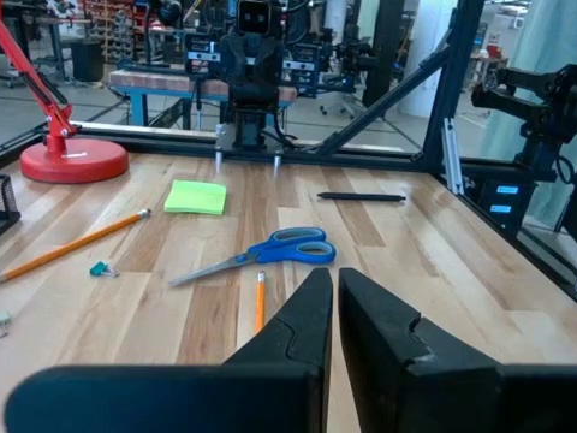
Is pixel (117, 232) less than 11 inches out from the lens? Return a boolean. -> false
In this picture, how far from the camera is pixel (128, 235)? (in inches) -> ~17.9 inches
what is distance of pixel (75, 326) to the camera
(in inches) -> ~12.5 inches
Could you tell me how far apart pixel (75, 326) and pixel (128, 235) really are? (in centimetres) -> ~15.4 centimetres
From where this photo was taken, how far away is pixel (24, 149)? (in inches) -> ~25.4 inches
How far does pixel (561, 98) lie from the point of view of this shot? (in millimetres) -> ~670 millimetres
